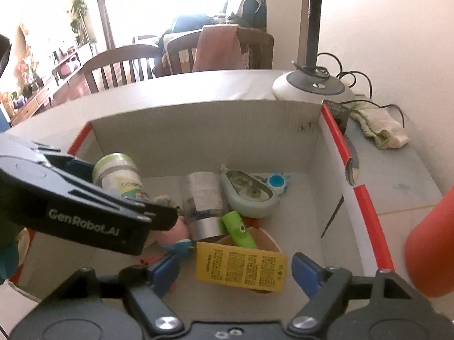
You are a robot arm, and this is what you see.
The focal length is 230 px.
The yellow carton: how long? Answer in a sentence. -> I'd put the yellow carton at 6.9 cm.
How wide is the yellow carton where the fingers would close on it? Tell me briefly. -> Best guess: 3.0 cm.
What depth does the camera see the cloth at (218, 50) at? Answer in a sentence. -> Its depth is about 81.4 cm.
